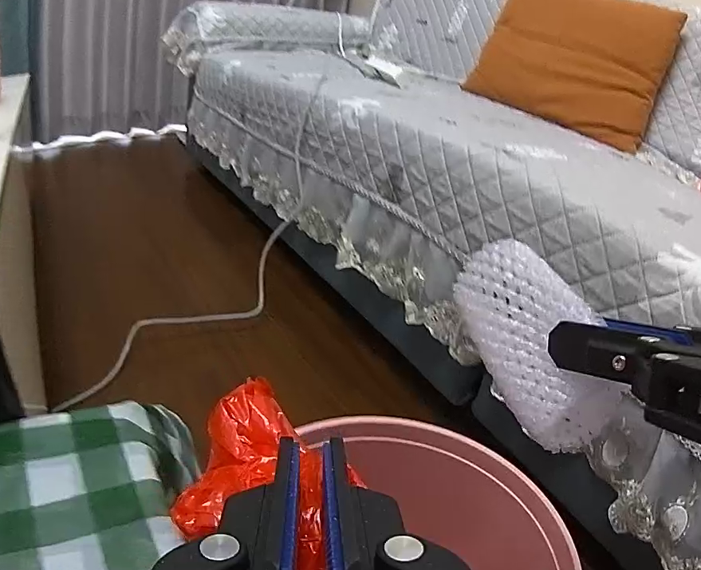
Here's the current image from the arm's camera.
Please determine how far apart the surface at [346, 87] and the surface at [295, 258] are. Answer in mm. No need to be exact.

Roughly 414mm

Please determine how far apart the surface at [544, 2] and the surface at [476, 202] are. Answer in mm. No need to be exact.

Roughly 836mm

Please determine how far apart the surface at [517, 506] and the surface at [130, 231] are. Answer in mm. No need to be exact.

Roughly 1119mm

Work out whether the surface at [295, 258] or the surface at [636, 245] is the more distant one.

The surface at [295, 258]

